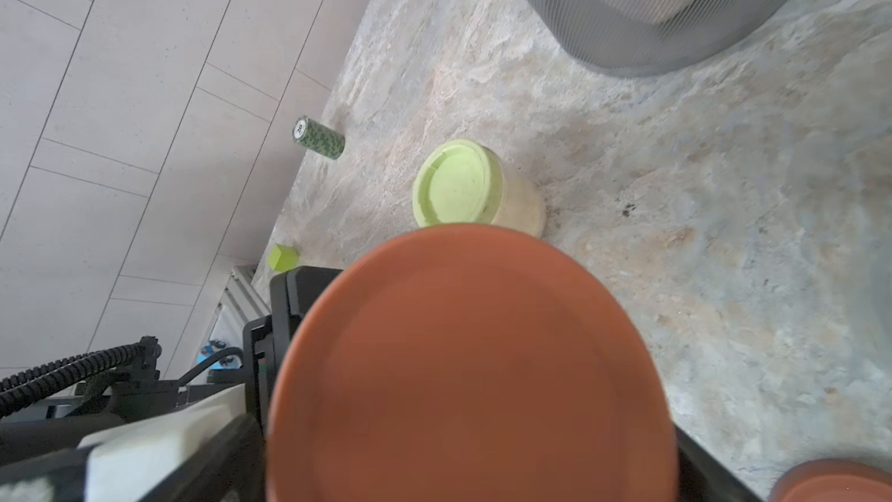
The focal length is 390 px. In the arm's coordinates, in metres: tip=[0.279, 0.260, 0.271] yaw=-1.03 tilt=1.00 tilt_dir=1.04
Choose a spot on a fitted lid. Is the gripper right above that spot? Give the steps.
Fitted lid: at (456, 192)
Where the gripper would land: (657, 393)
Offset right in the picture ≈ -0.107 m
Offset up in the picture ≈ 0.141 m
Picture right, in the arm's axes = (cos(yaw), sin(yaw)) = (cos(-1.03), sin(-1.03)) = (0.515, -0.857)
Picture up, in the arm's axes = (-sin(yaw), cos(yaw)) = (0.857, 0.515)
Move = offset right · picture right + offset up · picture up = -0.107 · (0.515, -0.857) + 0.141 · (0.857, 0.515) = (0.066, 0.164) m
New position = tip + move = (0.279, 0.260) + (0.066, 0.164) = (0.345, 0.424) m
Length of the move = √(0.066² + 0.164²) = 0.177 m
Lined up (within 0.02 m)? 0.177 ≥ 0.02, so no
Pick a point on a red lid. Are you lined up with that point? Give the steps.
Red lid: at (838, 498)
Where the gripper would land: (657, 393)
Offset right in the picture ≈ 0.085 m
Offset up in the picture ≈ -0.047 m
Picture right, in the arm's axes = (cos(yaw), sin(yaw)) = (cos(-1.03), sin(-1.03)) = (0.515, -0.857)
Picture up, in the arm's axes = (-sin(yaw), cos(yaw)) = (0.857, 0.515)
Move = offset right · picture right + offset up · picture up = 0.085 · (0.515, -0.857) + (-0.047) · (0.857, 0.515) = (0.003, -0.097) m
New position = tip + move = (0.279, 0.260) + (0.003, -0.097) = (0.282, 0.163) m
Length of the move = √(0.003² + (-0.097)²) = 0.097 m
Lined up (within 0.02 m)? 0.097 ≥ 0.02, so no
